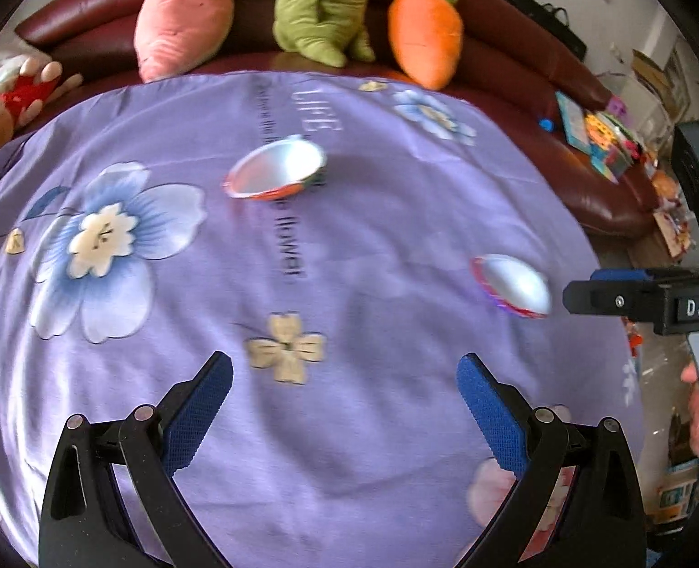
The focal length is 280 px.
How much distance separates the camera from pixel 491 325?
0.606ft

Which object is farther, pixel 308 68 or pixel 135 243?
pixel 308 68

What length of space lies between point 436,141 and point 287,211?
0.666 feet

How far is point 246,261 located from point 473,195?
0.217 metres

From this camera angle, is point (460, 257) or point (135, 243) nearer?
point (135, 243)

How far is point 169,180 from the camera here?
0.182 meters

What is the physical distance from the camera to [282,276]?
166mm

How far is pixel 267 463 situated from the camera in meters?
0.114

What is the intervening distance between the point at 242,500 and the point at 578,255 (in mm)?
402

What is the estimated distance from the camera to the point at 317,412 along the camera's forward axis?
0.439 feet

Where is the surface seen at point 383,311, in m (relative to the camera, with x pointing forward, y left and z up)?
(0.171, -0.021, -0.017)

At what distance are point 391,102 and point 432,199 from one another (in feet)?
0.640

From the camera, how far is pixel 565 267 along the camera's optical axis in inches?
9.57

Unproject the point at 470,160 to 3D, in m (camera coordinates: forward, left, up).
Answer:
(0.284, -0.142, 0.144)

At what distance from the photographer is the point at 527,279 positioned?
19.7cm

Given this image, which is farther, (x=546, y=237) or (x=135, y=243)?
(x=546, y=237)

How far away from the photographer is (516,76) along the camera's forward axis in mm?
736

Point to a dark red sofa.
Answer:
(511, 60)

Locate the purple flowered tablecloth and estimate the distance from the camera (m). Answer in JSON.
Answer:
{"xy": [351, 266], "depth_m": 0.181}

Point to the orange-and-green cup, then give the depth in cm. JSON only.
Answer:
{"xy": [277, 167], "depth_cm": 18.7}
